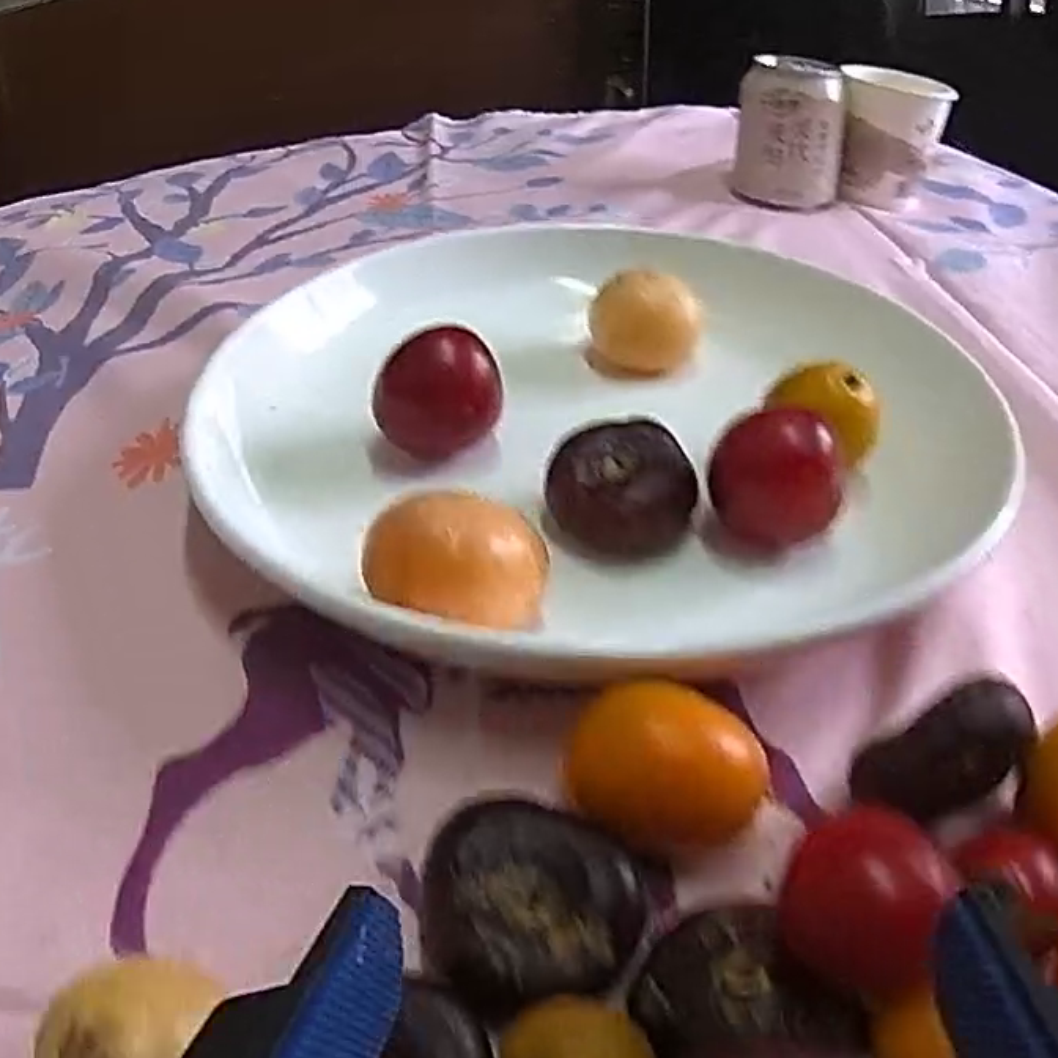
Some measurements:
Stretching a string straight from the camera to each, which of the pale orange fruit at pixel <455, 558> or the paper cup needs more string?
the paper cup

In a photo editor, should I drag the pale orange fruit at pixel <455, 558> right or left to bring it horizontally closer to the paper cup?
right

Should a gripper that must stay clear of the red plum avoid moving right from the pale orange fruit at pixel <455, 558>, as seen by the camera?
yes

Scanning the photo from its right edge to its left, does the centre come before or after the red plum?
after

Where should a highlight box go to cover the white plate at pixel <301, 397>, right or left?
left

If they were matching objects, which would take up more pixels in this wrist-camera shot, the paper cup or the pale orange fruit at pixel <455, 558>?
the pale orange fruit

